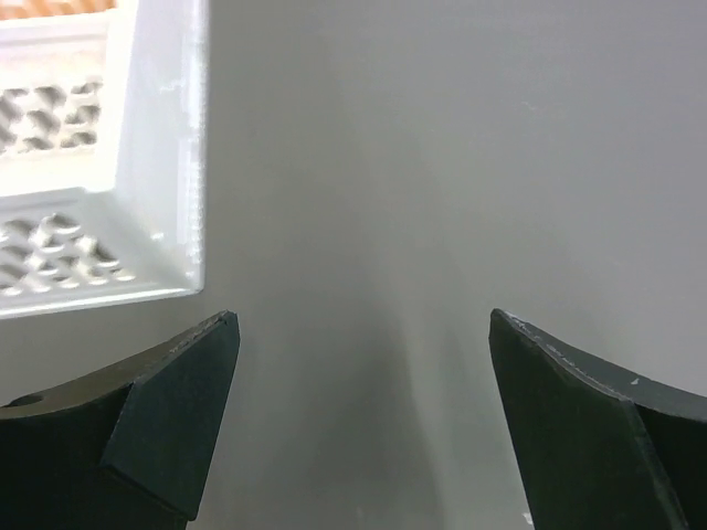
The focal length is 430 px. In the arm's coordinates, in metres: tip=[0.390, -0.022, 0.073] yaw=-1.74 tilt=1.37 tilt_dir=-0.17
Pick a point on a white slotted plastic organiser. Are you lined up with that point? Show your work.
White slotted plastic organiser: at (118, 148)
Going straight down, the gripper lands at: (362, 363)
Gap right in the picture ≈ -0.082 m
Gap up in the picture ≈ 0.049 m
Picture right, in the arm's axes = (cos(yaw), sin(yaw)) = (cos(-1.74), sin(-1.74)) = (-0.168, -0.986)
Picture up, in the arm's axes = (-sin(yaw), cos(yaw)) = (0.986, -0.168)
Move = gap right × picture right + gap up × picture up = -0.082 × (-0.168, -0.986) + 0.049 × (0.986, -0.168) = (0.062, 0.073) m
Goal = tip + move = (0.390, -0.022) + (0.062, 0.073) = (0.452, 0.051) m
Distance to move = √(0.062² + 0.073²) = 0.096 m
Lined up (within 0.02 m)? 0.096 ≥ 0.02, so no
